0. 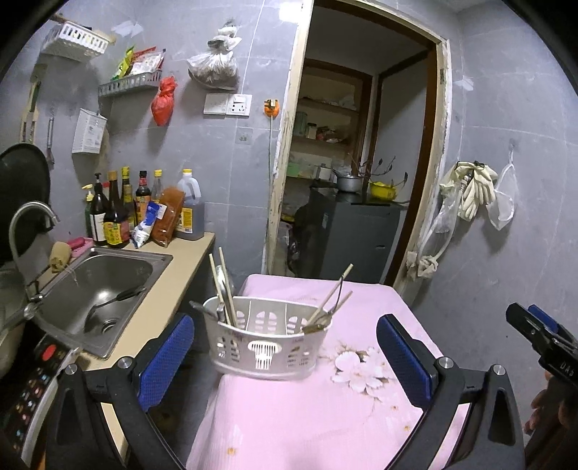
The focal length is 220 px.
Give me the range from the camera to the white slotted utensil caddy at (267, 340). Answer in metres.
0.28 m.
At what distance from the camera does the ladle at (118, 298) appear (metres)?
0.45 m.
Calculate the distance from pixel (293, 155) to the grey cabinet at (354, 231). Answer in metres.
1.12 m.
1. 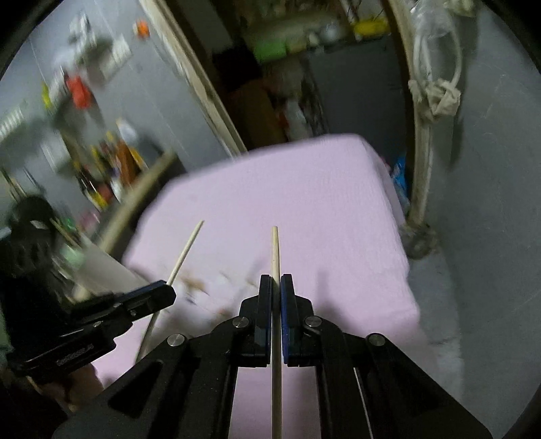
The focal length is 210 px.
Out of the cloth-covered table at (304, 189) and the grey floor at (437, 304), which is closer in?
The cloth-covered table.
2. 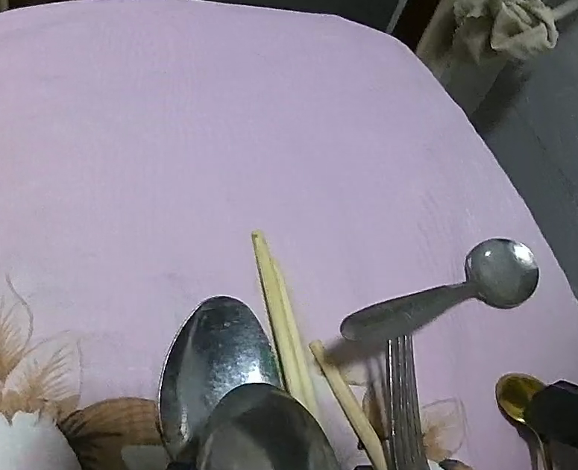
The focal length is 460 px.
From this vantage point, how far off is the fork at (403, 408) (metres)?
0.14 m.
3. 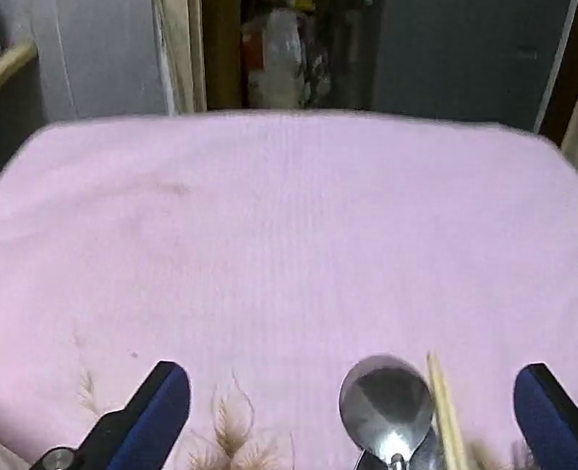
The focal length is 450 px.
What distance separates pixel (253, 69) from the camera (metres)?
1.49 m.
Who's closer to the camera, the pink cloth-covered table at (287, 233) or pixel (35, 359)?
Pixel (35, 359).
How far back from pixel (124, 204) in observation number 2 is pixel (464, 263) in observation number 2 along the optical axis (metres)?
0.03 m.
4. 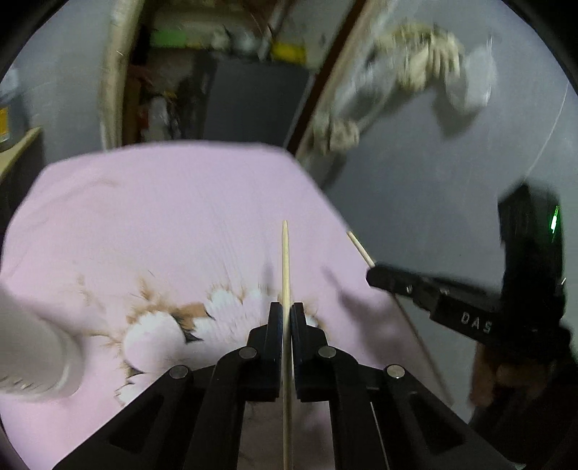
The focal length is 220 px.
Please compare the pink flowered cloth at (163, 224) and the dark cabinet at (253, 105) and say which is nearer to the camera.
The pink flowered cloth.
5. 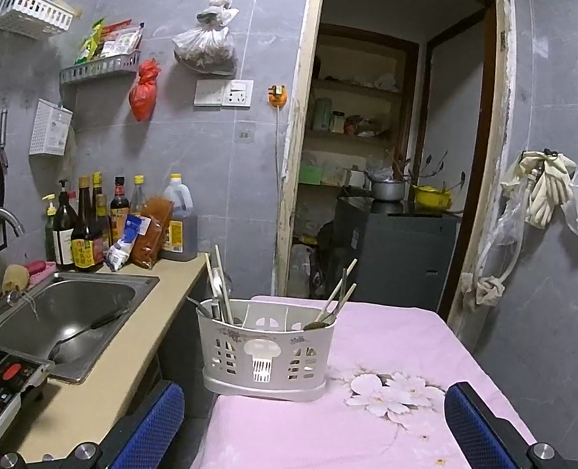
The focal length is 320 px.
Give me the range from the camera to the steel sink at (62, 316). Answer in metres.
0.69 m.
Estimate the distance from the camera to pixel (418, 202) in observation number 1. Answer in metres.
0.79 m.
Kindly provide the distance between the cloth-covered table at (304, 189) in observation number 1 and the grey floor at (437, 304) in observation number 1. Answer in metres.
0.83 m.
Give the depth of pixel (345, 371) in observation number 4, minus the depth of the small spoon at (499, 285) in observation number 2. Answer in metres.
-0.12 m.
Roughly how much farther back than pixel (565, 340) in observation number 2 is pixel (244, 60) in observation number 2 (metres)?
0.06 m.
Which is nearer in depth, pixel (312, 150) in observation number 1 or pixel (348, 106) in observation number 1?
Pixel (312, 150) in observation number 1.
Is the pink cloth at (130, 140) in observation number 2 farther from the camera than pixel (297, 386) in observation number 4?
Yes.
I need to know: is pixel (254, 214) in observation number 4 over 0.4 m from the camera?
No.
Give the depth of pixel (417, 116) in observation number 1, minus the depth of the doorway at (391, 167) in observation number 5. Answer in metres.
-1.66 m.
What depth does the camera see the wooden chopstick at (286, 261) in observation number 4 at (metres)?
0.15 m.
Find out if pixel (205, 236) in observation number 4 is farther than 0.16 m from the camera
Yes.
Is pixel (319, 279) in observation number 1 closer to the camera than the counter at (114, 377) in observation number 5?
Yes.
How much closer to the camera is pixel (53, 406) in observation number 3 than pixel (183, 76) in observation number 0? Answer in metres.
0.41 m.
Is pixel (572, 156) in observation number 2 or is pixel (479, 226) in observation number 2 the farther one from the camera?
Pixel (572, 156) in observation number 2.
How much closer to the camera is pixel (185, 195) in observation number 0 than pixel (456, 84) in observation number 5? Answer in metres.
0.78 m.
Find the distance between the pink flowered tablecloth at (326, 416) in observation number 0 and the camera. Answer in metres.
0.27 m.
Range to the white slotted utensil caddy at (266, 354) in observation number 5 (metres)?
0.39 m.
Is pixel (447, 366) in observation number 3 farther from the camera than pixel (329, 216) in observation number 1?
No.
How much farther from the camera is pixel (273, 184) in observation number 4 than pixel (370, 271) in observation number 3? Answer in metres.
0.09 m.
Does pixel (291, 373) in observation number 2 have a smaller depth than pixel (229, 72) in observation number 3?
Yes.
